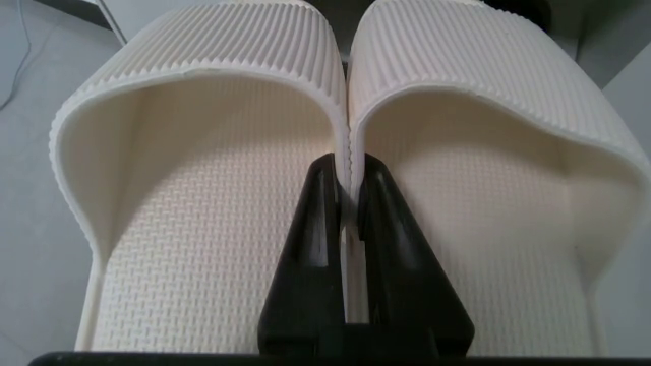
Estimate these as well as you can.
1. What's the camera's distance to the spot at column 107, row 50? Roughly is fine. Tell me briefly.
1112 millimetres.
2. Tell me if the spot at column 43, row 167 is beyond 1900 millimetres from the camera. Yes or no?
No.
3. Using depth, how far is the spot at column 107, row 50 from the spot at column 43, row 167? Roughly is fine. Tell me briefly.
Around 450 millimetres, point to point.
